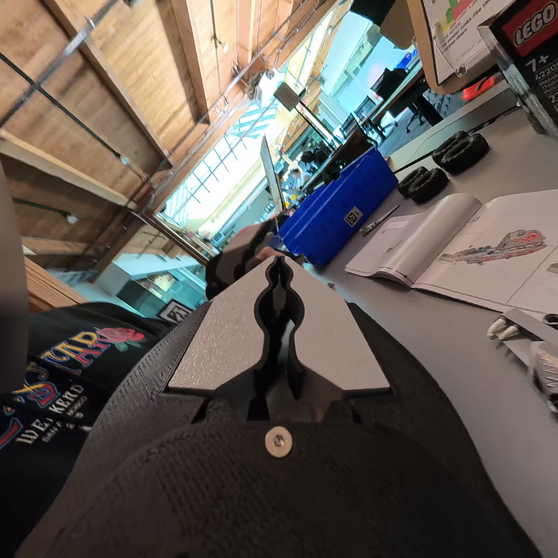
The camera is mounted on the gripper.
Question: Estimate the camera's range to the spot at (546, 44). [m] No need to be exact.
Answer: approx. 0.18 metres

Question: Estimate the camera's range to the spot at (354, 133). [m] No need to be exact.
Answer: approx. 3.16 metres

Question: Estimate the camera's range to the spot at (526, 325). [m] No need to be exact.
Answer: approx. 0.14 metres

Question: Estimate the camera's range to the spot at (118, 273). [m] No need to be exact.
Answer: approx. 4.85 metres

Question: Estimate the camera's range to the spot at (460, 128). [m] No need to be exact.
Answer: approx. 0.48 metres

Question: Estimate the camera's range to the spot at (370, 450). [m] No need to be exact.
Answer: approx. 0.05 metres

